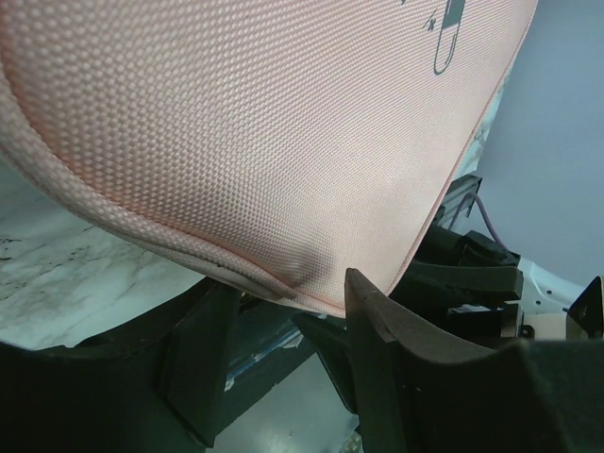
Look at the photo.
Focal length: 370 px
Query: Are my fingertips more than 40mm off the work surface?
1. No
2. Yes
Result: 2
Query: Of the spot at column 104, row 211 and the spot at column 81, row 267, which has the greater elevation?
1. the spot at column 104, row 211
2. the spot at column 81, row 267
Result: 1
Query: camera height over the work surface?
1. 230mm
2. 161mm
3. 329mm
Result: 2
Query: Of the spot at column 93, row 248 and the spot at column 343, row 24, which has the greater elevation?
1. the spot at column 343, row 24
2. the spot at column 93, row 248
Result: 1
